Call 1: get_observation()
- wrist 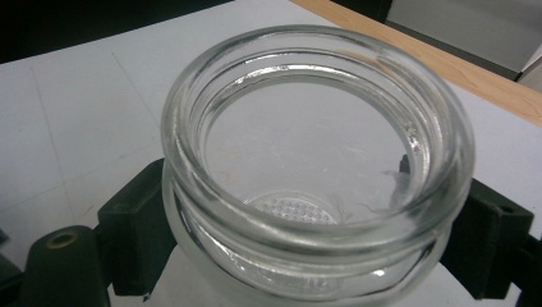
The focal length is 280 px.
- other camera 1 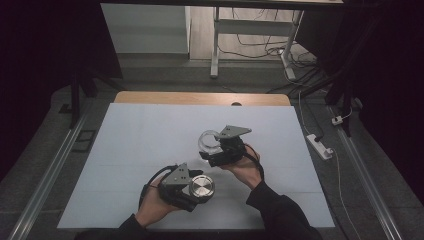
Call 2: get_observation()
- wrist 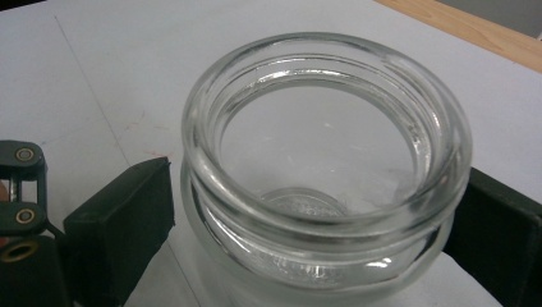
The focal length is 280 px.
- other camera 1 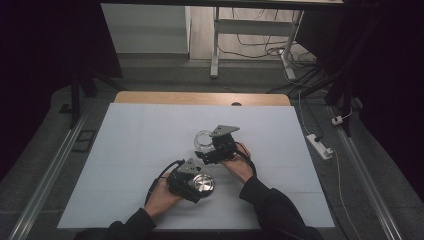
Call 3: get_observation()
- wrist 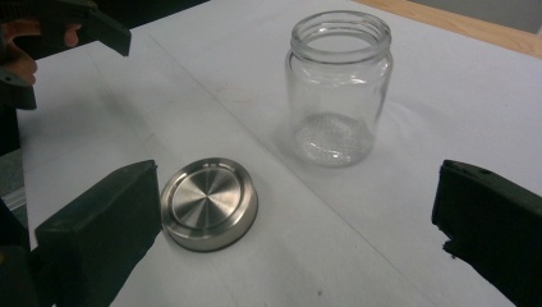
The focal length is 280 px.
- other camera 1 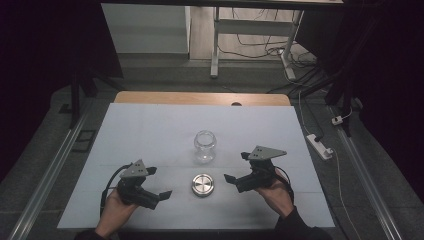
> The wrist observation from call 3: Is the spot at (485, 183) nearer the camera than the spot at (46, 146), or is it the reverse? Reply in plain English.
The spot at (485, 183) is in front.
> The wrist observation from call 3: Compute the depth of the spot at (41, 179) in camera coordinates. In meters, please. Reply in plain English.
Approximately 0.261 m.
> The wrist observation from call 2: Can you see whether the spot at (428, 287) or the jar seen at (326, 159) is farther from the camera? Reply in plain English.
The jar seen at (326, 159), it's more distant.
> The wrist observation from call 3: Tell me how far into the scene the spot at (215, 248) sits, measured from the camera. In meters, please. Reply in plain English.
Maybe 0.194 m.
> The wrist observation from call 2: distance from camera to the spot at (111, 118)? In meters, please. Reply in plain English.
I'd estimate 0.207 m.
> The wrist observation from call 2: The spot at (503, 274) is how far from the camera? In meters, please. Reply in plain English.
The camera is 0.072 m from the spot at (503, 274).
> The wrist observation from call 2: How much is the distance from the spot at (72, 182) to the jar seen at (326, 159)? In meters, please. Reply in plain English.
0.161 m
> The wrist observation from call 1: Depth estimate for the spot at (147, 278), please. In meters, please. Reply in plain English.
About 0.070 m.
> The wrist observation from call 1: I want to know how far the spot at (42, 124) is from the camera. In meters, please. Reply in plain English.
Its depth is about 0.282 m.
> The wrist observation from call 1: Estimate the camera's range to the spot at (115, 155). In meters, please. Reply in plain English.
It's about 0.255 m away.
